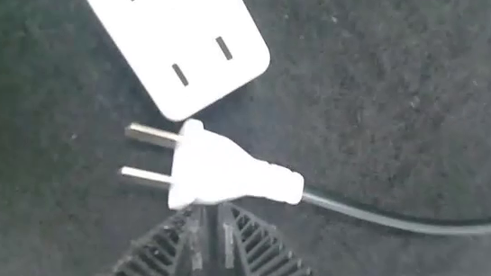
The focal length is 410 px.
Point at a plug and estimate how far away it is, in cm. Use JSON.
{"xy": [213, 172], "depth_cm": 11.7}
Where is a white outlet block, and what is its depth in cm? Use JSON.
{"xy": [171, 10], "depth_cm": 9.9}
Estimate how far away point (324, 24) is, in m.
0.115
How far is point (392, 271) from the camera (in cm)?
14.2
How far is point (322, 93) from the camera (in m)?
0.121
